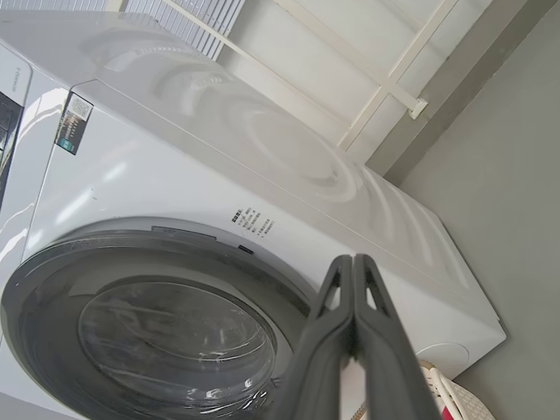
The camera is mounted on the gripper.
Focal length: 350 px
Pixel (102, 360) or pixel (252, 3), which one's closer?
Pixel (102, 360).

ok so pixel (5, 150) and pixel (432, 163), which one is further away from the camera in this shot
Pixel (432, 163).

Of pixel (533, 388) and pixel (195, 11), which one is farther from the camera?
Pixel (195, 11).

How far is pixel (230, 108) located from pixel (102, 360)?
About 46.0 centimeters.

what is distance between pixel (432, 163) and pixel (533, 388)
About 81.3 centimeters.

